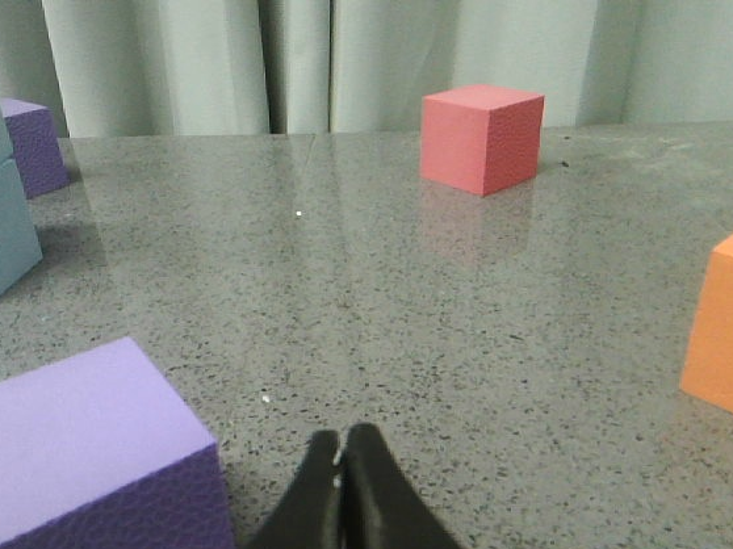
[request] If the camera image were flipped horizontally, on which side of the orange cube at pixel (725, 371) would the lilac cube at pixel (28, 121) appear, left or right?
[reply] right
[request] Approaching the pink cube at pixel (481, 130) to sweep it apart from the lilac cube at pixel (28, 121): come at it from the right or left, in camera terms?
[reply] left
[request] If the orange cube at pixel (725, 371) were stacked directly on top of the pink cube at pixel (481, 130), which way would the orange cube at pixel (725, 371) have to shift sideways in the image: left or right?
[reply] left
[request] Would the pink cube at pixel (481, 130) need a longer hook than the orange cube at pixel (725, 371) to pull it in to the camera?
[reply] yes
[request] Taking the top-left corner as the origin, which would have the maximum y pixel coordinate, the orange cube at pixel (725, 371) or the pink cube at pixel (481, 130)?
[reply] the orange cube
